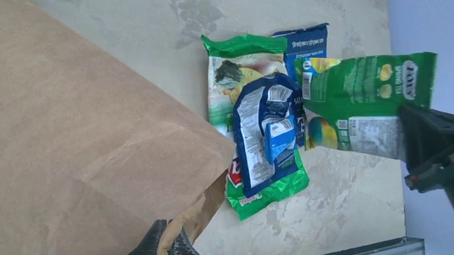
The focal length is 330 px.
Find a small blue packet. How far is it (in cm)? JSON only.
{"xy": [279, 145], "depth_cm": 50.6}
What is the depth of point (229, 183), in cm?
53.5
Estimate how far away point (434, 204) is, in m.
0.754
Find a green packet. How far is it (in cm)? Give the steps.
Location: (353, 96)
Edges: (365, 57), (369, 153)
Apparent span = sqrt((369 - 365)**2 + (153 - 57)**2) = 96 px
Physical span ~ 11.7 cm
Distance from the camera = focal length * physical span / apparent span = 330 * 11.7 / 96 = 40.2 cm
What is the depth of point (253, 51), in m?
0.518
